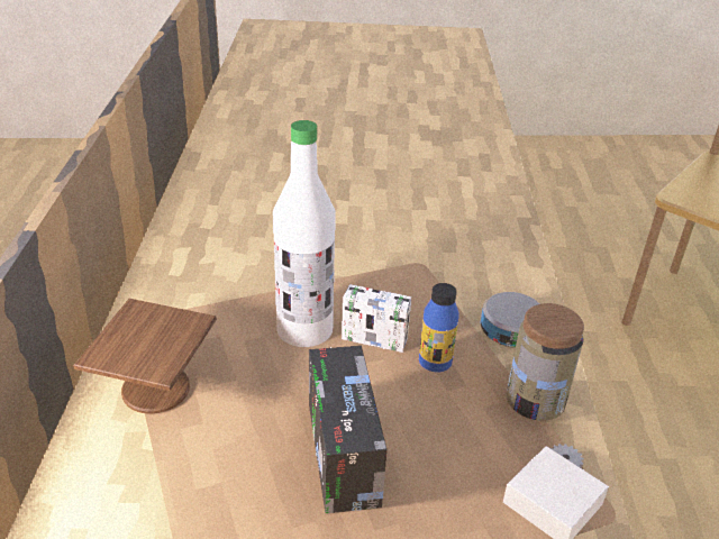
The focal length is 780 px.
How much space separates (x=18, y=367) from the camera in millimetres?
960

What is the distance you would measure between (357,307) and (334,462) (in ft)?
0.898

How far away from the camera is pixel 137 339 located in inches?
35.45

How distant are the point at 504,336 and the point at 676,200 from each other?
1.395 m

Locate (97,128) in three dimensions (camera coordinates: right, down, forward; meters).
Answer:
(-0.418, -0.225, 1.231)

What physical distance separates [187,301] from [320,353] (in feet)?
0.979

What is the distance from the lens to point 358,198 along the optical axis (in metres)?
1.343

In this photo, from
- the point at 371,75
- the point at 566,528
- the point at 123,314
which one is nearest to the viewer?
the point at 566,528

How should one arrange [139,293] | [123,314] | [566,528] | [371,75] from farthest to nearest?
[371,75], [139,293], [123,314], [566,528]

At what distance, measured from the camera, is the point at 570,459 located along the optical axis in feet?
2.871

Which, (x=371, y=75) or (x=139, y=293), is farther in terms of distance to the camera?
(x=371, y=75)

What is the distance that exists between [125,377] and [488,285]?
0.548 metres

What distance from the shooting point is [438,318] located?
0.949m

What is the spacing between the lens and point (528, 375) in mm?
898

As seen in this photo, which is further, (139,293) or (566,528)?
(139,293)

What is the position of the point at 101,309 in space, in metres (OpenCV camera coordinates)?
(-0.422, 0.065, 1.263)

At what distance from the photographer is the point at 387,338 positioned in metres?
1.018

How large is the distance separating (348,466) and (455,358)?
0.290 m

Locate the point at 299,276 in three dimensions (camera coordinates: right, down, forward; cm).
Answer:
(-7.4, 0.9, 95.9)

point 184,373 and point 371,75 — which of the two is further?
point 371,75

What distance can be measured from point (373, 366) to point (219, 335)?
21.2cm

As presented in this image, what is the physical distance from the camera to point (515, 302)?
1065 millimetres

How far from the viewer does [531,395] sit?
0.909 meters
